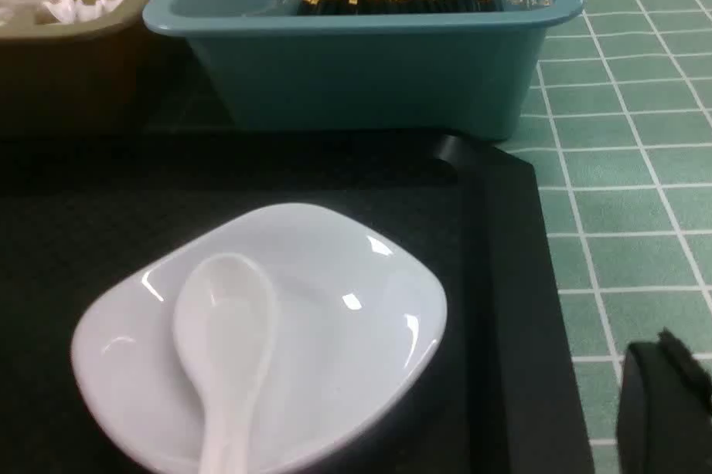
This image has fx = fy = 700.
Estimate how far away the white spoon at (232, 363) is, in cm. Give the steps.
Actual span ≈ 3.3 cm
Edge pixels: (182, 363), (268, 363)
Apparent span = 268 − 182 = 86 px
Distance = focal length × actual span / apparent span = 700 × 3.3 / 86 = 26.9 cm
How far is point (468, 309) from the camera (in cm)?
30.1
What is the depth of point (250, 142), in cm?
39.3
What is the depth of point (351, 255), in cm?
29.3
